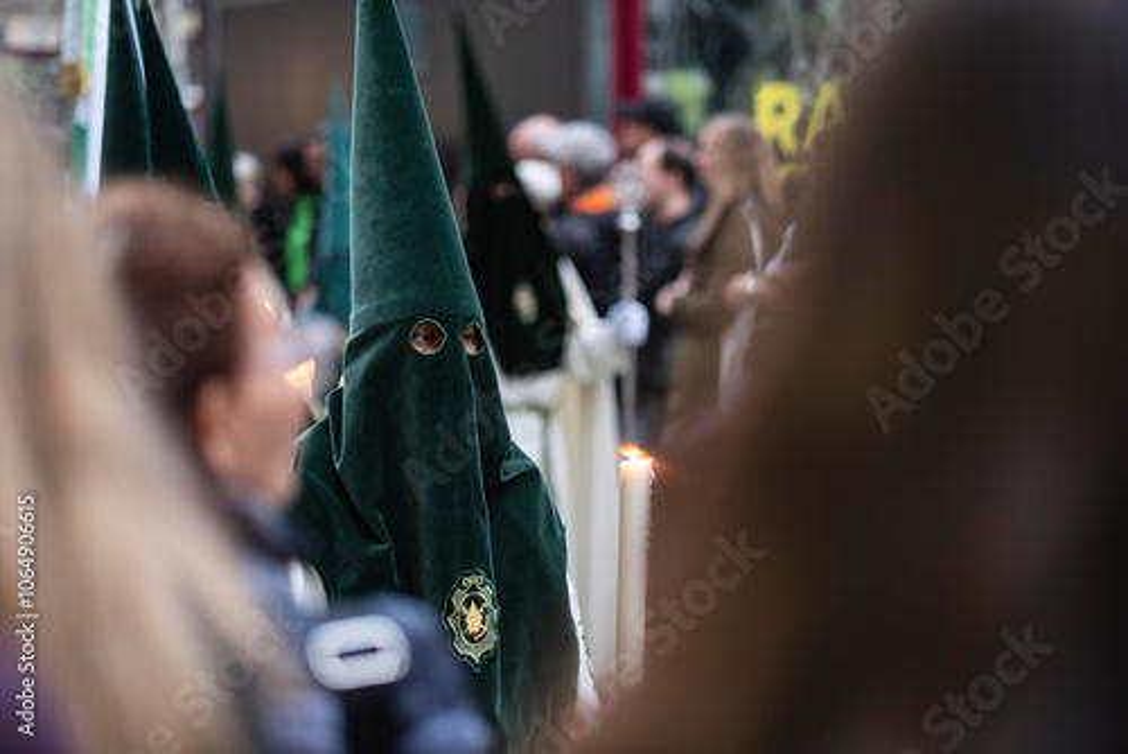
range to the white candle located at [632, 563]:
2.79 m
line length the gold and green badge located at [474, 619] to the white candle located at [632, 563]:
0.34 m
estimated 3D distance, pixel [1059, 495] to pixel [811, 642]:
0.28 m
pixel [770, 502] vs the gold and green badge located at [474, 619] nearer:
pixel [770, 502]
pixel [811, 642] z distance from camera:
2.19 m
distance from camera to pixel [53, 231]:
2.22 m
